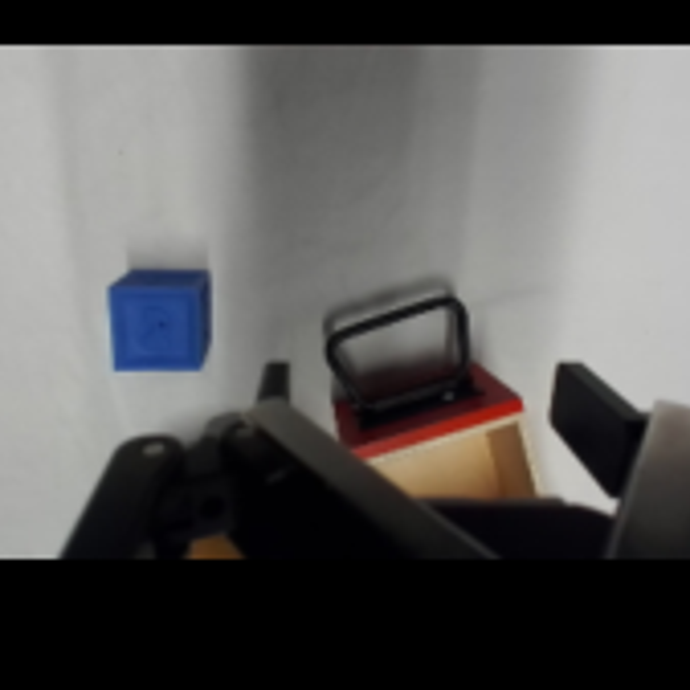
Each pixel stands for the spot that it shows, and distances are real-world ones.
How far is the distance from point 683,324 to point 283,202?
33.1 cm

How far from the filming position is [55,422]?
0.37 m

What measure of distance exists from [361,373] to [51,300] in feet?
0.76

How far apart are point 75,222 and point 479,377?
0.30 metres

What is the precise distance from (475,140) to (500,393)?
0.18m

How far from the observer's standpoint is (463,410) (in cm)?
32.3

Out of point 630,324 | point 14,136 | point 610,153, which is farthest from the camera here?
point 630,324

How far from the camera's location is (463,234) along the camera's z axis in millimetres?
361

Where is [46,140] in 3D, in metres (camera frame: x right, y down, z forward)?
(-0.195, -0.134, 0.306)

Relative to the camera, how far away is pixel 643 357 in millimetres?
411

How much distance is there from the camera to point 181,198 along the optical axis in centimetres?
32.8

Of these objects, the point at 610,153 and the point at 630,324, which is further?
the point at 630,324

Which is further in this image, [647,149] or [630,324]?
[630,324]

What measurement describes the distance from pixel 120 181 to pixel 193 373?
0.14 meters

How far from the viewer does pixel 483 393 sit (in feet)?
1.10

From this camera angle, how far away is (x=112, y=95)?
0.30 metres

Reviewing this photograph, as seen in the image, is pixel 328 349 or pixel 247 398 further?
pixel 247 398

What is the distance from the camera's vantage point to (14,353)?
34.6 cm

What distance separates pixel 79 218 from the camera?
32.3cm

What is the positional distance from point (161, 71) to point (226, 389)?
0.23 meters

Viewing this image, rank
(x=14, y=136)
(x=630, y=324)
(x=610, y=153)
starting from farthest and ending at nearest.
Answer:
(x=630, y=324) > (x=610, y=153) > (x=14, y=136)

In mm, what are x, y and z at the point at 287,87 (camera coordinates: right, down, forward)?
(-38, -171, 314)

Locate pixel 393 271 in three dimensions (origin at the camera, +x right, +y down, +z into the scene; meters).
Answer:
(0.036, -0.055, 0.363)
